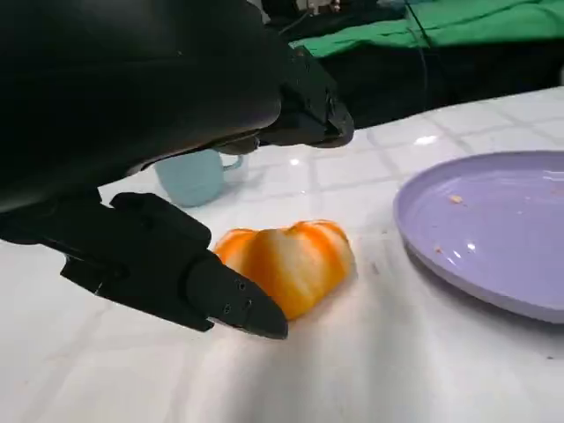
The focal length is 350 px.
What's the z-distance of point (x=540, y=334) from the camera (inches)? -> 7 inches.
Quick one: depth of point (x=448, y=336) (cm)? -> 19 centimetres.
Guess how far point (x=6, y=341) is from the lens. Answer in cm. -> 26 centimetres.
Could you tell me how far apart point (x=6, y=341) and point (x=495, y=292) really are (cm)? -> 33 centimetres.
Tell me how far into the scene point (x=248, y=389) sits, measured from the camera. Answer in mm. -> 188 millimetres.
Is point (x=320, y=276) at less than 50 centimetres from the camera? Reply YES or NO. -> YES.
